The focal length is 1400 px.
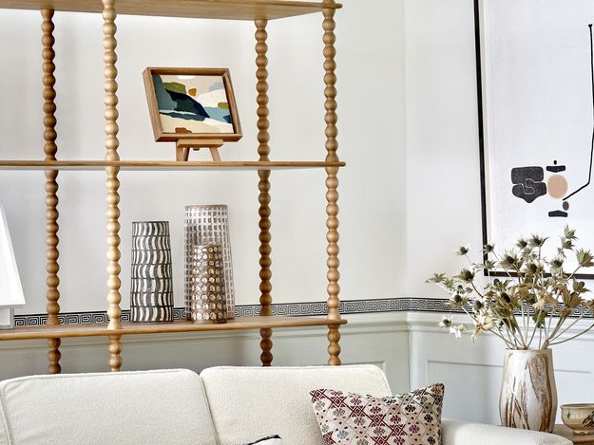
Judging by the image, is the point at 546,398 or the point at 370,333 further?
the point at 370,333

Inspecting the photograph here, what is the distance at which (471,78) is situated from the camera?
5441 mm

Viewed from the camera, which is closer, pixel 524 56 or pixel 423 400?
pixel 423 400

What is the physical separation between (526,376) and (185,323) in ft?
3.89

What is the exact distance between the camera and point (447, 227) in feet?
18.1

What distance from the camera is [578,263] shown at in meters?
4.92

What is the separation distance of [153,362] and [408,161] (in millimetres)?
1357

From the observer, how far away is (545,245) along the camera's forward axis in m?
5.10

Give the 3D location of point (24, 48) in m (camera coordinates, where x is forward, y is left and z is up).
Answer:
(4.94, 0.95, 0.60)

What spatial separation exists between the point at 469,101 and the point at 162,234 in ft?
4.49

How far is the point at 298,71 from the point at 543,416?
1773 millimetres

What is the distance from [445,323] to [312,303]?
639 mm

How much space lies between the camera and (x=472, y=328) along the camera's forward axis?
5.20 meters

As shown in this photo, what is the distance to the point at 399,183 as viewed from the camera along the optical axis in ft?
18.6

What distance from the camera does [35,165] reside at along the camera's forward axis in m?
4.59

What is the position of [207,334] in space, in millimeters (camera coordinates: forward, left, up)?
(5219, 332, -417)

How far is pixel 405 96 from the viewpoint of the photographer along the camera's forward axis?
5.69m

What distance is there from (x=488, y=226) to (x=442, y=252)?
276 millimetres

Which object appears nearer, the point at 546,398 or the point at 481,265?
the point at 546,398

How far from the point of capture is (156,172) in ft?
17.0

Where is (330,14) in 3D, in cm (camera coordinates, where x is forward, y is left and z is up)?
(503, -12, 74)
